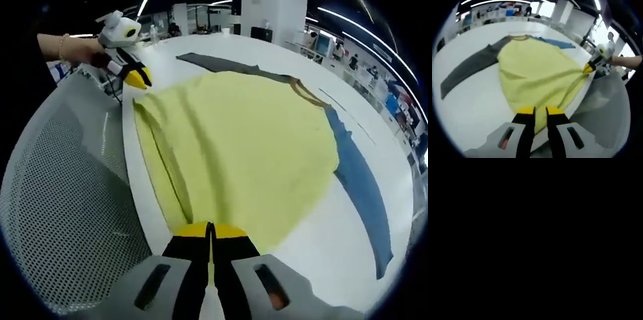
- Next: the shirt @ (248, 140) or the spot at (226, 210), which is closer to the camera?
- The spot at (226, 210).
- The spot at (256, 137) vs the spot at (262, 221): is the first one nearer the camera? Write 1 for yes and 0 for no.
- 0
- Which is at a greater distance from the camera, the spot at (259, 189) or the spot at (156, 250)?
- The spot at (259, 189).
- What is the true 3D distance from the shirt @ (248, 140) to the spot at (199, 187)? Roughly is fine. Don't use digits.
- Ninety-four millimetres.
